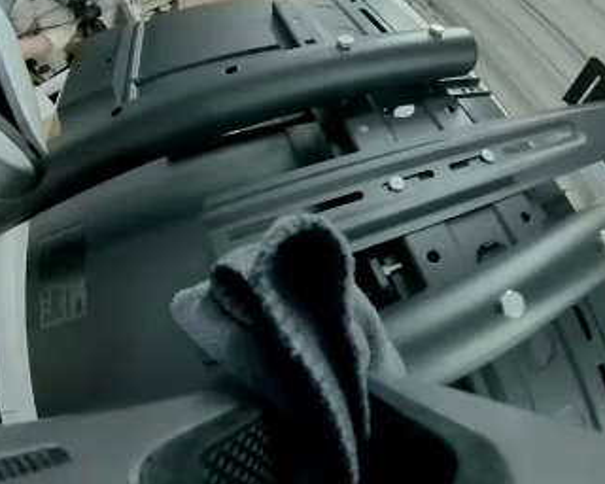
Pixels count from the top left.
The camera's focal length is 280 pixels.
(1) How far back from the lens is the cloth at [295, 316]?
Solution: Its depth is about 77 millimeters.
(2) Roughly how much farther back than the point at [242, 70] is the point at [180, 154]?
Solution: Around 98 millimeters deeper.
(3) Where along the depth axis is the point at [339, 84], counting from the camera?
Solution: Its depth is about 205 millimeters.
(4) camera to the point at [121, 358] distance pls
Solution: It's about 210 millimeters away.
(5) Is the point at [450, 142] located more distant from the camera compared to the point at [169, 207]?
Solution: no
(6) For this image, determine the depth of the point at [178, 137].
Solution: It's 200 millimeters away.
